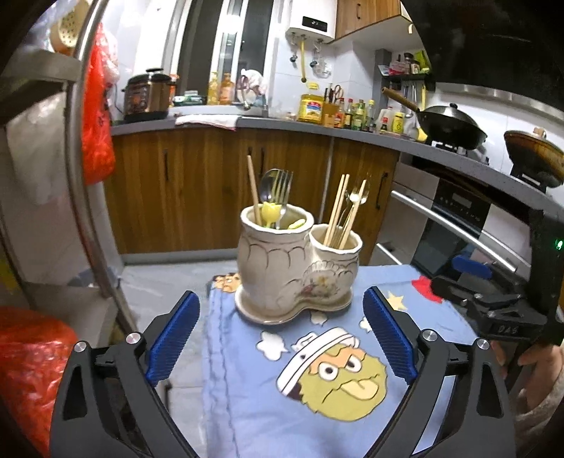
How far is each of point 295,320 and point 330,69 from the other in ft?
5.897

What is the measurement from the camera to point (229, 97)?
131.8cm

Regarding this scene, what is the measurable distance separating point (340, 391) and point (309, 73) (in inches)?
71.01

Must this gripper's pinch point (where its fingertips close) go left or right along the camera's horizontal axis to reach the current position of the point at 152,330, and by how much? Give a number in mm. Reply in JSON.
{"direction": "left", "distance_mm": 54}

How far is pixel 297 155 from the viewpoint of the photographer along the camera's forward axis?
1.071 meters

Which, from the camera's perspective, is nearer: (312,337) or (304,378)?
(304,378)

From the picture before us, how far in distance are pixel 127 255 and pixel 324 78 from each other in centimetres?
186.4

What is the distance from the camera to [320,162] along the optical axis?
3.691 feet

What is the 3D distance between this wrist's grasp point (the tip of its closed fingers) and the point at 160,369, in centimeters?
8.5

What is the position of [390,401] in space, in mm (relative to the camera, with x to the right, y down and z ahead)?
(133, 208, 182)

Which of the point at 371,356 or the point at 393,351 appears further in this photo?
the point at 371,356

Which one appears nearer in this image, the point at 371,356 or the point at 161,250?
the point at 371,356

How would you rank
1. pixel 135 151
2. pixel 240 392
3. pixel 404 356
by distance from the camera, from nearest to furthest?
1. pixel 404 356
2. pixel 240 392
3. pixel 135 151

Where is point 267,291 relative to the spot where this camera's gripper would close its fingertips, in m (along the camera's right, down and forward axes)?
(-0.018, 0.036, 0.121)

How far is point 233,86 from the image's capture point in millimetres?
1297

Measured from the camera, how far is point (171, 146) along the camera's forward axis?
33.72 inches

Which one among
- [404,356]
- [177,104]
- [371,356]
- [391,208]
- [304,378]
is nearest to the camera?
[404,356]

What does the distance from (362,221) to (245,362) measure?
81.6cm

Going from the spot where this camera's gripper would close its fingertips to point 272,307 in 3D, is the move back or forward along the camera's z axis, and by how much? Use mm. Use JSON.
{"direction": "forward", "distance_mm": 140}

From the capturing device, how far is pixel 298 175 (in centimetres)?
112.9

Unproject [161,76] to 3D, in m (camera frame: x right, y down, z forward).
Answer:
(-0.626, -0.810, 0.774)

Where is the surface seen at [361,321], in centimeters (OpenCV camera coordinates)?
(12.6, 14.1, 31.0)

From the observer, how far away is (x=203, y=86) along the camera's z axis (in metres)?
1.280

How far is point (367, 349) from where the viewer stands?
26.2cm

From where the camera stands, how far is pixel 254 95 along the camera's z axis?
3.929 ft

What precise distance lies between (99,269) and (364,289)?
502 millimetres

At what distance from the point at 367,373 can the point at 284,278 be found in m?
0.172
